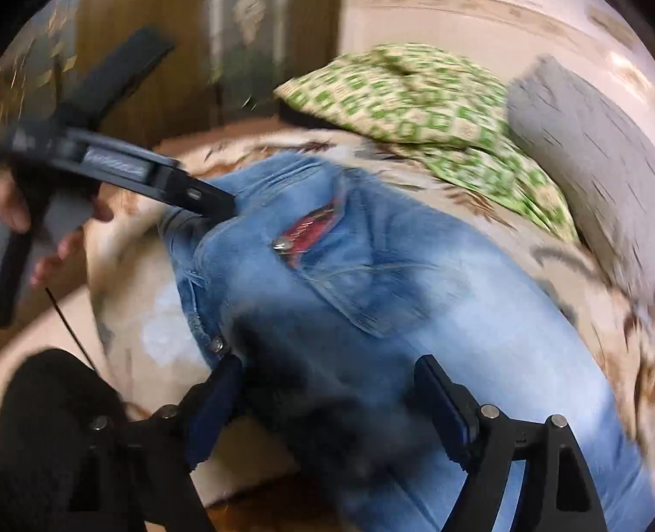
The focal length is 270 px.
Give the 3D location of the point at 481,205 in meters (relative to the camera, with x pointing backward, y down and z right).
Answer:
(-0.395, -0.108, 0.263)

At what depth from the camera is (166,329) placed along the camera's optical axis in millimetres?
191

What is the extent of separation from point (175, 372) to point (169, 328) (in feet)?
0.137

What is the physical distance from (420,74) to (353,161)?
31.2 cm

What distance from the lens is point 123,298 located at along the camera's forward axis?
0.208m

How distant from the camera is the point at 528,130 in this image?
14.05 inches

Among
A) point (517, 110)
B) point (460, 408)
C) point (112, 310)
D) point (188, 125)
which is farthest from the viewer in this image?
point (188, 125)

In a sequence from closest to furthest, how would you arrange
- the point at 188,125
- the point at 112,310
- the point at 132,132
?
the point at 112,310 → the point at 132,132 → the point at 188,125

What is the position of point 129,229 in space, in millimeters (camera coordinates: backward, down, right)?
(-280, -54, -262)

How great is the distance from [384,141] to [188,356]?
1.488ft

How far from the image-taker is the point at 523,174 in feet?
1.256

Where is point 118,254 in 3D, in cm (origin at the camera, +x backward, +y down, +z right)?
(-24.8, -1.9, -25.1)

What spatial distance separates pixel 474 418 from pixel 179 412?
95 millimetres

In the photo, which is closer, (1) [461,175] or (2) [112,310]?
(2) [112,310]

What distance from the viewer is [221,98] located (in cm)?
79.9

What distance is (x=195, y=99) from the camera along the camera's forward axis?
73.3cm

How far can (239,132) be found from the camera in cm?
53.9

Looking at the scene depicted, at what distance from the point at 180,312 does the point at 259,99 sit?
101.6 centimetres

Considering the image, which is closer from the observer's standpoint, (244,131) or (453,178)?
(453,178)

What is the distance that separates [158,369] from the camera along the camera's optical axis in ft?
0.546

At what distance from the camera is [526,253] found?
1.054 feet

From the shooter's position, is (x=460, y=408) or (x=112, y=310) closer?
(x=460, y=408)

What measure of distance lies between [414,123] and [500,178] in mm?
187
